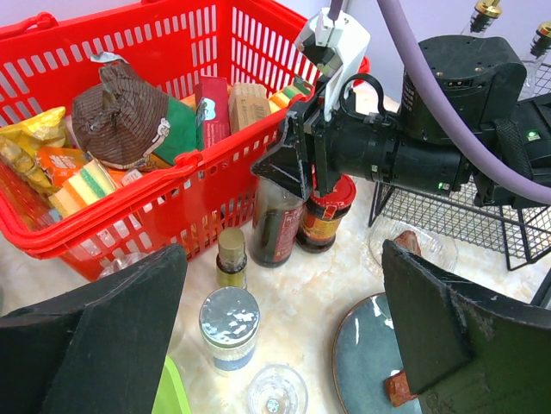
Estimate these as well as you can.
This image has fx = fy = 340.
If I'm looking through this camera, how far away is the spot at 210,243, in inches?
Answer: 19.8 in
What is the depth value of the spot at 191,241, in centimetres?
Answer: 44.9 cm
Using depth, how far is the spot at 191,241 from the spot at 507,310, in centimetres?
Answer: 41.2 cm
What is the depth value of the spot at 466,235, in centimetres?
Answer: 59.0 cm
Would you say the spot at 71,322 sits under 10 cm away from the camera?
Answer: yes
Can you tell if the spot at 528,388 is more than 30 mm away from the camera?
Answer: yes
